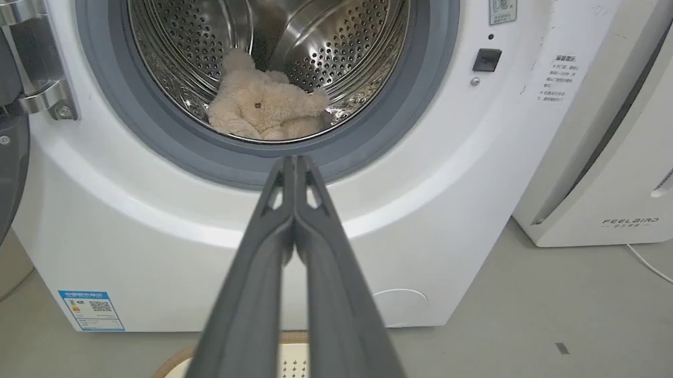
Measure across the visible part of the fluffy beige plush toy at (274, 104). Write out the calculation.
True span ≈ 15.8 cm
Edge pixels: (219, 88), (322, 119)
Span in pixels = √((322 − 219)² + (119 − 88)²) = 108 px
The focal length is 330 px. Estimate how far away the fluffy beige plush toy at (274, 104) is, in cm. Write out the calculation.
Distance from the camera = focal length × true span / span in pixels = 330 × 15.8 / 108 = 48.3 cm
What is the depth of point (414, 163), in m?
0.383
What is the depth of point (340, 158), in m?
0.376
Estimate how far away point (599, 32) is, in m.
0.286
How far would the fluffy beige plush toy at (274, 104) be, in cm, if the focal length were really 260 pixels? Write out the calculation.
Distance from the camera = focal length × true span / span in pixels = 260 × 15.8 / 108 = 38.0 cm
